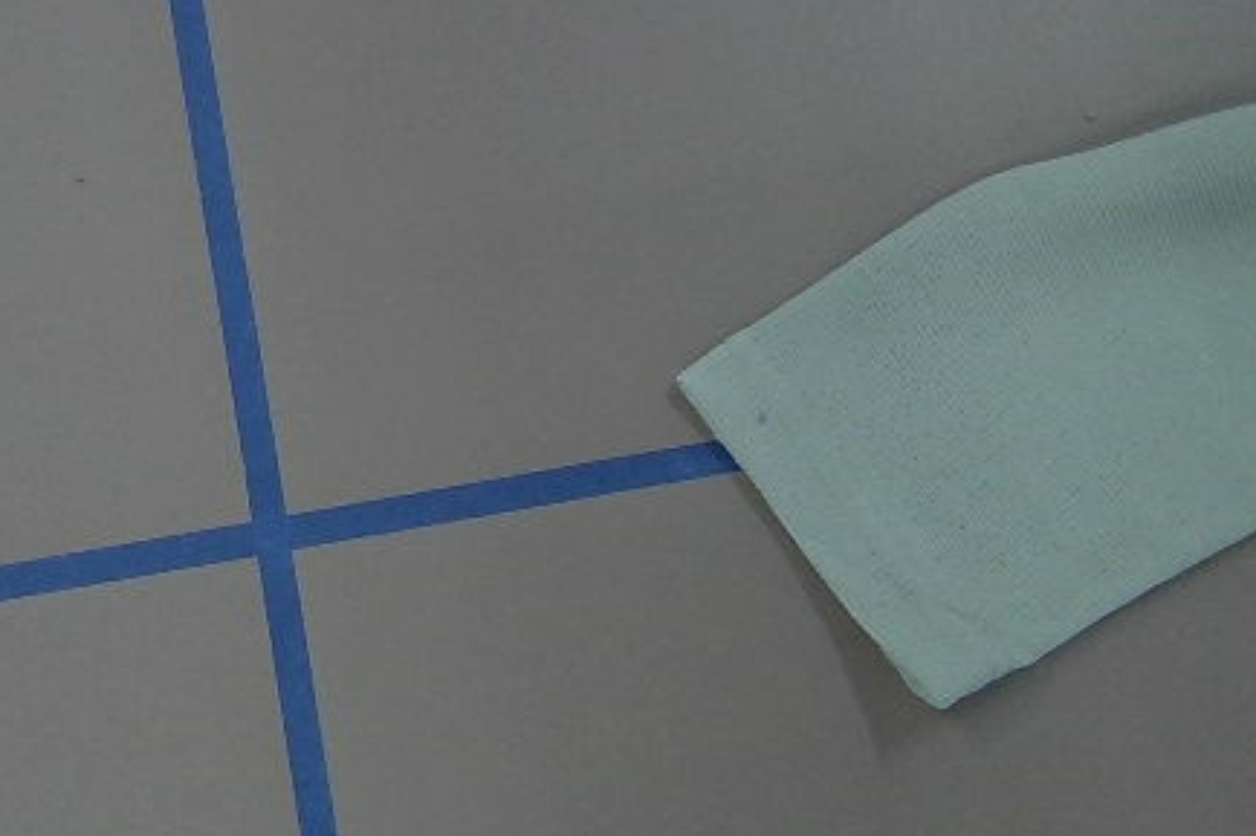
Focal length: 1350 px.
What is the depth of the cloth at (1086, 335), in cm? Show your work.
True span: about 12.4 cm
Edge pixels: (998, 176), (1210, 555)
Span in the image = sqrt((1210 - 998)^2 + (555 - 176)^2) = 434 px
Distance = focal length * true span / span in the image = 1350 * 12.4 / 434 = 38.6 cm
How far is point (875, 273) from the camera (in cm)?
39.2
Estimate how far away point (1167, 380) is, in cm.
38.7
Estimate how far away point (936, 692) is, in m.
0.367
